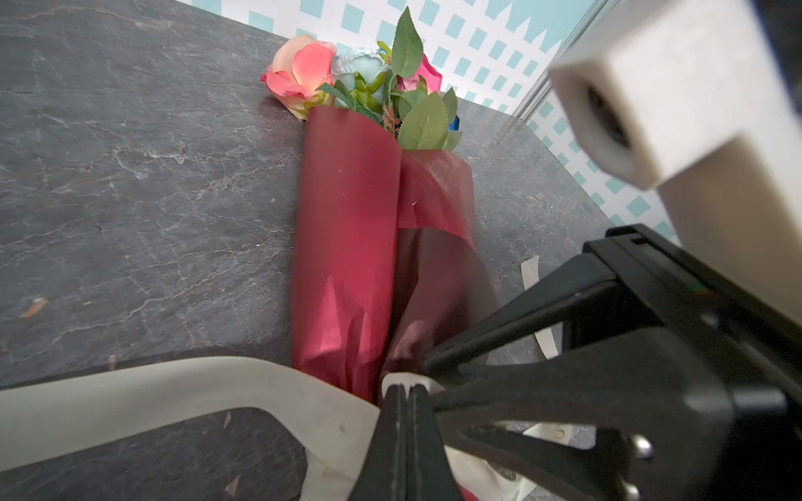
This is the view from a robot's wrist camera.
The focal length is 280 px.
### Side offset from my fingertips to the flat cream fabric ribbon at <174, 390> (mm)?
94mm to the left

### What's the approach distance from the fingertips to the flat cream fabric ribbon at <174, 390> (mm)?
~17mm

